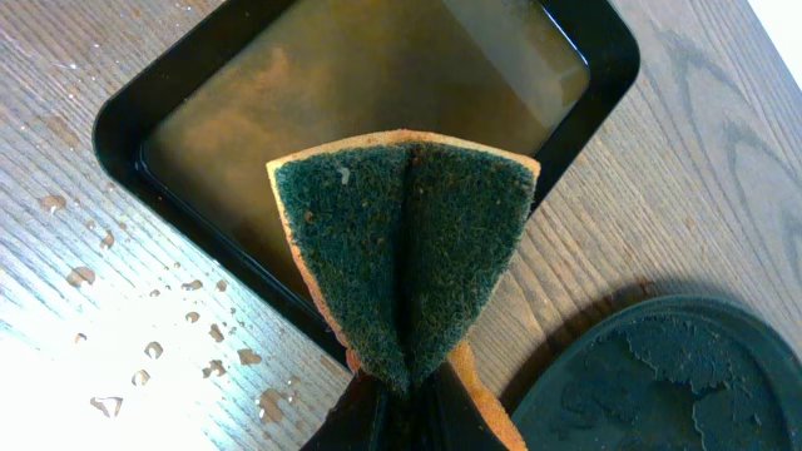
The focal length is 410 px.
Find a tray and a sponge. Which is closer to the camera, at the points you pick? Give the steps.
Tray: pixel (138, 108), depth ≈ 18.6 cm
Sponge: pixel (405, 201), depth ≈ 8.1 cm
Comparison: 8.1 < 18.6
Closer to the camera: sponge
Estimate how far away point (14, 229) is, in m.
0.193
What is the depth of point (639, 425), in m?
0.311
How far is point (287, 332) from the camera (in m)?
0.233
